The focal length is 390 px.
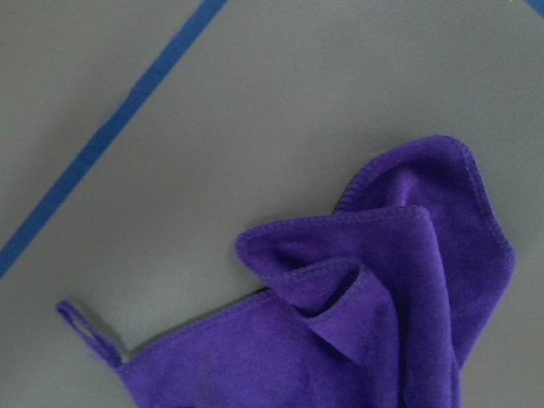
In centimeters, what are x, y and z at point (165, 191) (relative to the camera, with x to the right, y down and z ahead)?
(-6.0, -0.6, 22.0)

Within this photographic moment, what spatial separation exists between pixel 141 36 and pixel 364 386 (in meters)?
0.22

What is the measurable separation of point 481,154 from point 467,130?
0.63 inches

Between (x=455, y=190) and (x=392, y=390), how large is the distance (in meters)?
0.11

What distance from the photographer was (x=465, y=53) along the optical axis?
0.712 feet

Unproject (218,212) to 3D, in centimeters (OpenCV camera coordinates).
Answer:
(-3.1, 0.5, 22.2)

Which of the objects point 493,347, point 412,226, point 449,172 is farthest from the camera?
point 493,347

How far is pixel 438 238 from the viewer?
0.22 metres

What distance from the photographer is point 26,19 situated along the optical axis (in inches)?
8.27

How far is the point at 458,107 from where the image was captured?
0.22 meters

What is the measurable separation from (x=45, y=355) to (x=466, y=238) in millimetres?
250

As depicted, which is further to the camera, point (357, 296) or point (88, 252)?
point (88, 252)

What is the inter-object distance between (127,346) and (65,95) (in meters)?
0.14

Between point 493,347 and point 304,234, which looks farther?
point 493,347

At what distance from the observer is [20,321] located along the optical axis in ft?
0.74

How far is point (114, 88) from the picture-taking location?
21.4 cm

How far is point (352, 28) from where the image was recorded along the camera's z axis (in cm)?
21.4

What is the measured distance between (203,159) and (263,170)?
0.03 m

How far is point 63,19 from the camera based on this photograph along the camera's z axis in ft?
0.69

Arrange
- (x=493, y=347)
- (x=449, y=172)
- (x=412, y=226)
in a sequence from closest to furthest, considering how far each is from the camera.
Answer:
(x=412, y=226)
(x=449, y=172)
(x=493, y=347)

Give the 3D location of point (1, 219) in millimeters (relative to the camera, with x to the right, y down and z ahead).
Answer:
(-152, 10, 220)

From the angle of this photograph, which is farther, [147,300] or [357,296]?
[147,300]

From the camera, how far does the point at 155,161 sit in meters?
0.22
